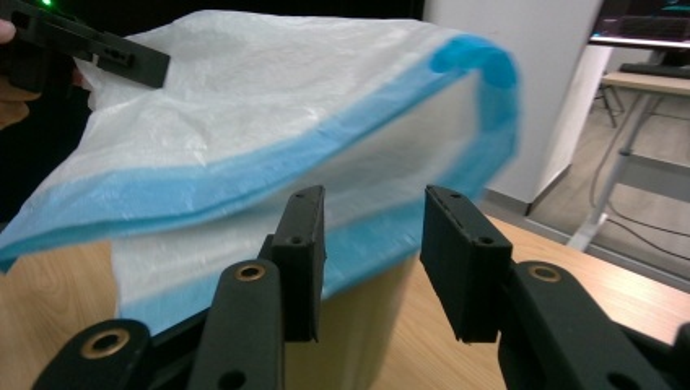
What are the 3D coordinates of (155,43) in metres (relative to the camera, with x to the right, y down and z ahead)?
(-0.124, -0.100, 0.231)

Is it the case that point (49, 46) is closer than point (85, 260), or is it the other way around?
point (49, 46)

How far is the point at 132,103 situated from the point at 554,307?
241 millimetres

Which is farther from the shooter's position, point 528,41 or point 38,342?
point 528,41

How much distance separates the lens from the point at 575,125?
6.255 ft

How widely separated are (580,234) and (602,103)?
9.568ft

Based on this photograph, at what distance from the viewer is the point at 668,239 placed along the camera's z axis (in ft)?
5.42

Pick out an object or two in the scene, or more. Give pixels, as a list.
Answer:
- blue band (244, 187)

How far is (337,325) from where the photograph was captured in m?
0.22

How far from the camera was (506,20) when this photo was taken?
1.53 m

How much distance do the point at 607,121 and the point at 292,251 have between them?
167.75 inches

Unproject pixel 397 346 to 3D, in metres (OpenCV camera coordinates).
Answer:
(0.050, 0.142, 0.327)

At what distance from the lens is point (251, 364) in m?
0.04

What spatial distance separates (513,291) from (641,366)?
0.072 ft

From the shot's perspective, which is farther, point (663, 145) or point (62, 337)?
point (663, 145)

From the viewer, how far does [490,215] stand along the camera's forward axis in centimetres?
175.8

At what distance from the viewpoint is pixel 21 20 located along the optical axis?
0.657ft

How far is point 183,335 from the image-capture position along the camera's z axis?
61 mm
